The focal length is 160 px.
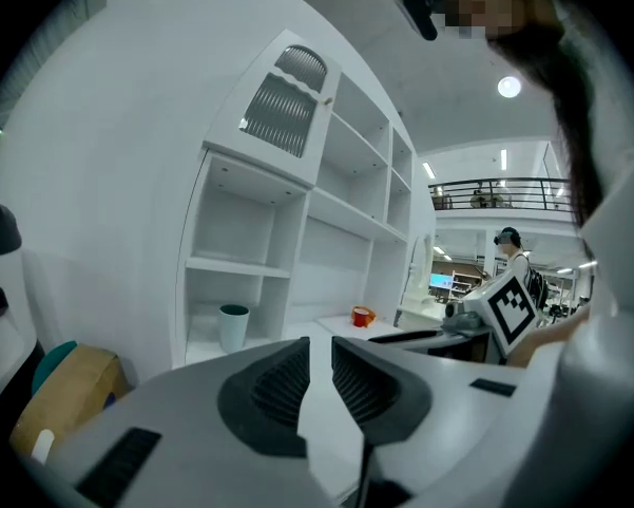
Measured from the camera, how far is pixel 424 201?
167.1 centimetres

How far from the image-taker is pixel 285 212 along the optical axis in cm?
52.1

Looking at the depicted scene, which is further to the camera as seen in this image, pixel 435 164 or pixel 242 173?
pixel 435 164

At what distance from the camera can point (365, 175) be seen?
2.551 feet

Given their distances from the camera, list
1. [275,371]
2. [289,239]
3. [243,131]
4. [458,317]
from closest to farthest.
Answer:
1. [275,371]
2. [458,317]
3. [243,131]
4. [289,239]

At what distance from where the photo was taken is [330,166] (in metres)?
0.769

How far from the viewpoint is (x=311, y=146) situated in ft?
1.339

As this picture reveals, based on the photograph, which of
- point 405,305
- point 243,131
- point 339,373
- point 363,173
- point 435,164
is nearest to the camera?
point 339,373

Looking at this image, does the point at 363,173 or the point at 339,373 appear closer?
the point at 339,373

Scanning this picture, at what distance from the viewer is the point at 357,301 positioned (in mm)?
986

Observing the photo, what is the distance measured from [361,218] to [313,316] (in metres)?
0.523

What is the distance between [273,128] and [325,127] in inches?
7.16

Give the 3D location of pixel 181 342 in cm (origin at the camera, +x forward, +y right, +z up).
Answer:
(27.8, -32.0, -20.7)

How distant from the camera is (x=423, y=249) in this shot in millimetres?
1647

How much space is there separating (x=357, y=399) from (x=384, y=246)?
3.245ft

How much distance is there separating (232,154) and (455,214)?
15.183ft

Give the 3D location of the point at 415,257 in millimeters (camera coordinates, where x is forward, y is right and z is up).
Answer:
(1492, 1014, -29)

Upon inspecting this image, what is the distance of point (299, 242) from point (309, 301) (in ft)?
1.385

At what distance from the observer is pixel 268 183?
0.403m

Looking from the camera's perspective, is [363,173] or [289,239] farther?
[363,173]

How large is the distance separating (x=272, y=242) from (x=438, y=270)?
7038 mm

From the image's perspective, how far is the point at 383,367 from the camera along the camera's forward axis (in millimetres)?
60

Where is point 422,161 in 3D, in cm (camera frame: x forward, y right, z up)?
(435.6, 353.7, 315.8)
